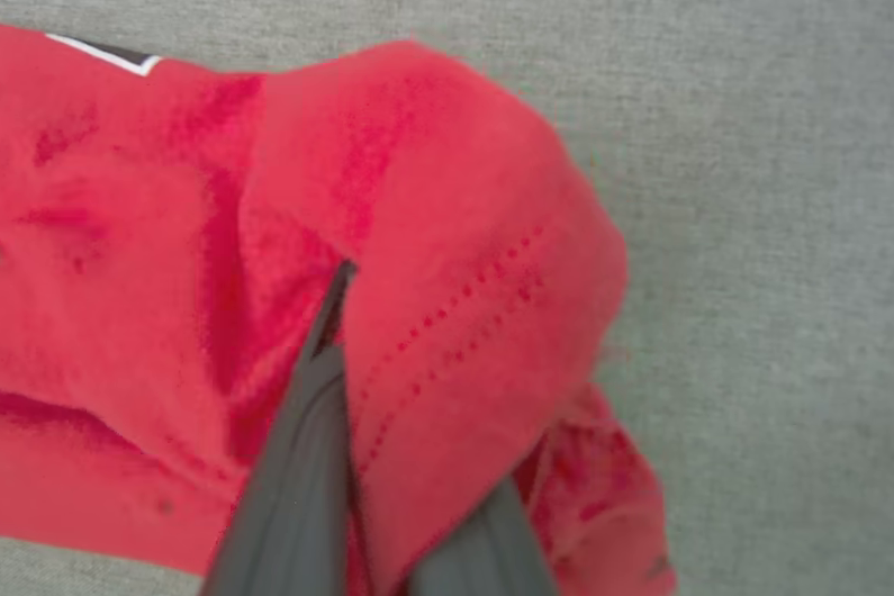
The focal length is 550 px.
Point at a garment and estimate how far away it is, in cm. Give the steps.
Position in the image: (7, 226)
Edges: (145, 559), (180, 62)
Span in pixels = √((180 − 145)² + (559 − 62)²) = 498 px
Physical span ≈ 13.4 cm
Distance = focal length × physical span / span in pixels = 550 × 13.4 / 498 = 14.8 cm
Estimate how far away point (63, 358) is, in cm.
13.8
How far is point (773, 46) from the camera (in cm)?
13.3
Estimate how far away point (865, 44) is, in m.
0.13
